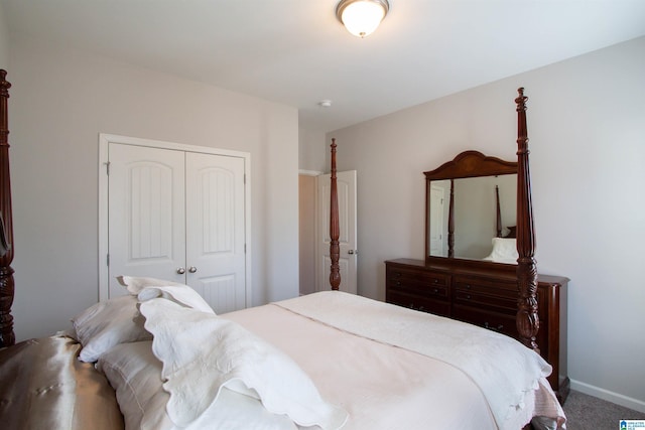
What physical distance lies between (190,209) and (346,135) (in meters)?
2.46

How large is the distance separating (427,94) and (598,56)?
1.34 m

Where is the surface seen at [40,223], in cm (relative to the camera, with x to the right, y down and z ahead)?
(-203, 6, 220)

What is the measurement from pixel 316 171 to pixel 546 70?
2.84 metres

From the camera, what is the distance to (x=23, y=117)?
7.08 ft

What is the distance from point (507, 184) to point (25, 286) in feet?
13.0

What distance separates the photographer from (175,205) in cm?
279

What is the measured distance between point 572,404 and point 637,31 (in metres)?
2.76

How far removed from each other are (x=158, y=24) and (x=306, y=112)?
6.42 feet

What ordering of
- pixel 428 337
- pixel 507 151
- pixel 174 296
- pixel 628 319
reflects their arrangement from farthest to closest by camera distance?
1. pixel 507 151
2. pixel 628 319
3. pixel 428 337
4. pixel 174 296

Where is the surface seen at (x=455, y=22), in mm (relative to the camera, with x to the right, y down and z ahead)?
(882, -1281, 2031)

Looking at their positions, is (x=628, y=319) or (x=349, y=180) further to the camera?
(x=349, y=180)

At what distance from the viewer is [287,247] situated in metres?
3.58

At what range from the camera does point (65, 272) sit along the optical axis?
2.28 meters

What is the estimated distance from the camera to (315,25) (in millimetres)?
2057

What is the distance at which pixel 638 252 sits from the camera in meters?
2.22

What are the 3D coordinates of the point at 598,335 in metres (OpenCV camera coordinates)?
(2.15, 0.94, 2.38)

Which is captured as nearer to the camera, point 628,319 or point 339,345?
point 339,345

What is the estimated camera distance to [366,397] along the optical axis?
1048 millimetres

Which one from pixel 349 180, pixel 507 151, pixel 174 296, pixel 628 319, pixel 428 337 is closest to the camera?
pixel 174 296

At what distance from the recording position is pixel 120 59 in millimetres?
2516

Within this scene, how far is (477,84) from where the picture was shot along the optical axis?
118 inches

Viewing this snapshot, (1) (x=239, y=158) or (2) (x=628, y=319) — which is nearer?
(2) (x=628, y=319)
